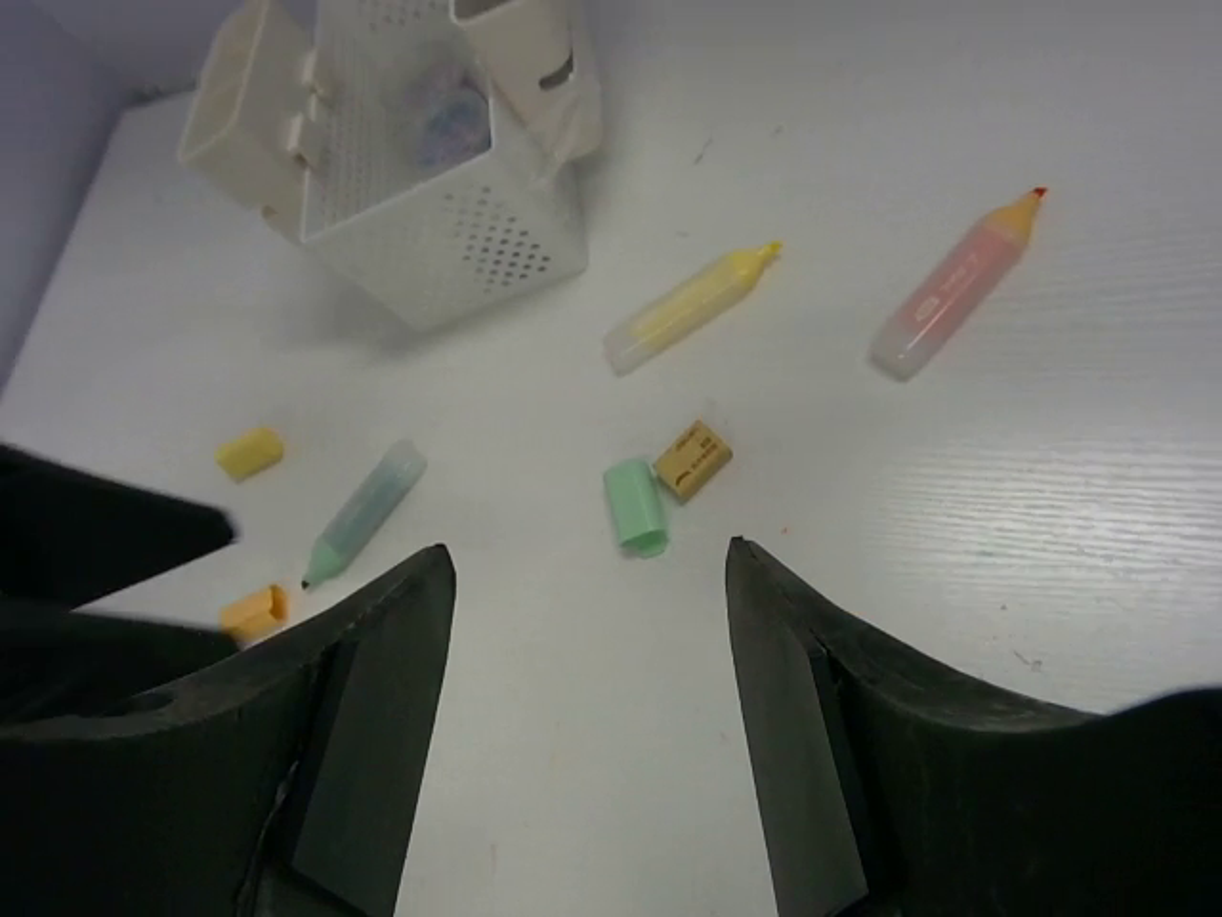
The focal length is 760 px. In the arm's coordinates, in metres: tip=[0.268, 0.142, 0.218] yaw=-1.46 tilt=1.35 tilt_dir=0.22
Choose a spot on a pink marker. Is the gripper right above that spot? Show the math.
Pink marker: at (955, 283)
Spot straight below the gripper: (803, 697)
Offset right in the image ≈ 0.090 m
Offset up in the image ≈ 0.166 m
Image right, in the arm's axes = (cos(yaw), sin(yaw)) = (cos(-1.46), sin(-1.46)) = (0.111, -0.994)
Image up, in the arm's axes = (-sin(yaw), cos(yaw)) = (0.994, 0.111)
Move = offset right · image right + offset up · image up = 0.090 · (0.111, -0.994) + 0.166 · (0.994, 0.111) = (0.175, -0.071) m
Target = tip + move = (0.268, 0.142) + (0.175, -0.071) = (0.443, 0.071) m
Length of the move = √(0.175² + (-0.071)²) = 0.189 m
Lined up (within 0.02 m)? 0.189 ≥ 0.02, so no
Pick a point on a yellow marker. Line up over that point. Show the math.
Yellow marker: at (692, 306)
Spot straight below the gripper: (803, 697)
Offset right in the image ≈ -0.030 m
Offset up in the image ≈ 0.190 m
Image right, in the arm's axes = (cos(yaw), sin(yaw)) = (cos(-1.46), sin(-1.46)) = (0.111, -0.994)
Image up, in the arm's axes = (-sin(yaw), cos(yaw)) = (0.994, 0.111)
Move = offset right · image right + offset up · image up = -0.030 · (0.111, -0.994) + 0.190 · (0.994, 0.111) = (0.186, 0.051) m
Target = tip + move = (0.268, 0.142) + (0.186, 0.051) = (0.454, 0.193) m
Length of the move = √(0.186² + 0.051²) = 0.193 m
Already lined up (within 0.02 m)? 0.193 ≥ 0.02, so no
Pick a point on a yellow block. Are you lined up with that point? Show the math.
Yellow block: at (249, 453)
Spot straight below the gripper: (803, 697)
Offset right in the image ≈ -0.325 m
Offset up in the image ≈ 0.166 m
Image right, in the arm's axes = (cos(yaw), sin(yaw)) = (cos(-1.46), sin(-1.46)) = (0.111, -0.994)
Image up, in the arm's axes = (-sin(yaw), cos(yaw)) = (0.994, 0.111)
Move = offset right · image right + offset up · image up = -0.325 · (0.111, -0.994) + 0.166 · (0.994, 0.111) = (0.129, 0.341) m
Target = tip + move = (0.268, 0.142) + (0.129, 0.341) = (0.397, 0.483) m
Length of the move = √(0.129² + 0.341²) = 0.365 m
Lined up (within 0.02 m)? 0.365 ≥ 0.02, so no
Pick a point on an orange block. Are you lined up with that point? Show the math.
Orange block: at (694, 461)
Spot straight below the gripper: (803, 697)
Offset right in the image ≈ -0.035 m
Offset up in the image ≈ 0.107 m
Image right, in the arm's axes = (cos(yaw), sin(yaw)) = (cos(-1.46), sin(-1.46)) = (0.111, -0.994)
Image up, in the arm's axes = (-sin(yaw), cos(yaw)) = (0.994, 0.111)
Move = offset right · image right + offset up · image up = -0.035 · (0.111, -0.994) + 0.107 · (0.994, 0.111) = (0.102, 0.047) m
Target = tip + move = (0.268, 0.142) + (0.102, 0.047) = (0.370, 0.189) m
Length of the move = √(0.102² + 0.047²) = 0.112 m
Lined up (within 0.02 m)? 0.112 ≥ 0.02, so no
